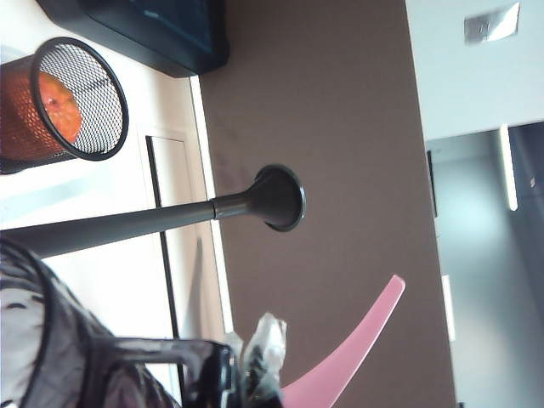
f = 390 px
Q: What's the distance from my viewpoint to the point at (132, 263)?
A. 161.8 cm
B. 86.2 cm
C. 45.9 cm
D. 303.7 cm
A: C
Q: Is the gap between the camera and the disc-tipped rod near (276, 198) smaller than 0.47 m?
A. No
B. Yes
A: B
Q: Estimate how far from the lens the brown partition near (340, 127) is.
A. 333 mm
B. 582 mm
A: B
